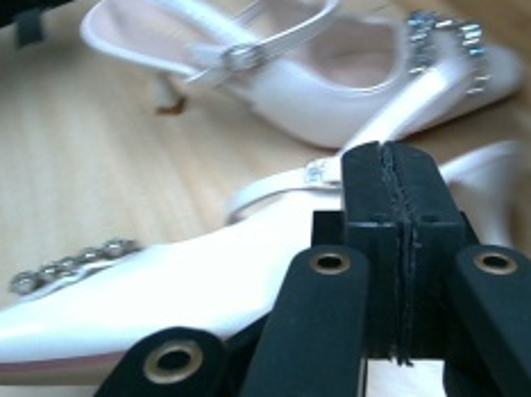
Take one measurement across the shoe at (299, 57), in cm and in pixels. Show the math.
True size ≈ 21.6 cm
Endpoints: (94, 7), (486, 103)
Size in pixels = √((486 − 94)² + (103 − 7)²) = 404 px
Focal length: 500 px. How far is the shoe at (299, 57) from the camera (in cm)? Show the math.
Distance = focal length × true size / size in pixels = 500 × 21.6 / 404 = 26.7 cm
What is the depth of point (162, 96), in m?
0.297
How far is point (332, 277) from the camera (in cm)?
6.9
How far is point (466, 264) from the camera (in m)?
0.071
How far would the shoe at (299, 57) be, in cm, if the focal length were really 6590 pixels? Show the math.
Distance = focal length × true size / size in pixels = 6590 × 21.6 / 404 = 352.3 cm
